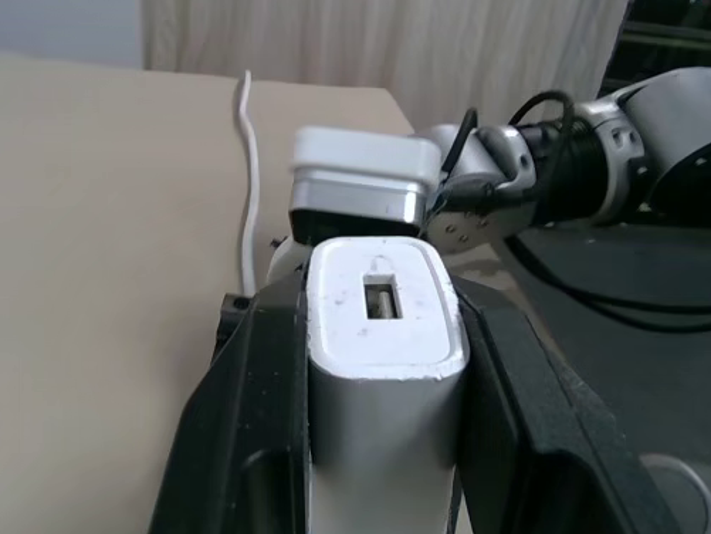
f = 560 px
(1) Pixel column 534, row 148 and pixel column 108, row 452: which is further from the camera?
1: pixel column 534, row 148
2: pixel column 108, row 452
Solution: 1: pixel column 534, row 148
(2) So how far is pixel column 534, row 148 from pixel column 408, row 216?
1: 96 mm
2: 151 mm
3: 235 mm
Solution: 2: 151 mm
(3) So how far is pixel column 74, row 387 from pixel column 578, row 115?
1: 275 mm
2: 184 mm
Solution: 1: 275 mm
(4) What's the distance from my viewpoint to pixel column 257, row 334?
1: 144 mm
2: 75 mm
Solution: 2: 75 mm
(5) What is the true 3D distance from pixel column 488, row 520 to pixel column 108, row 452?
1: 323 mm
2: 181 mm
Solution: 2: 181 mm
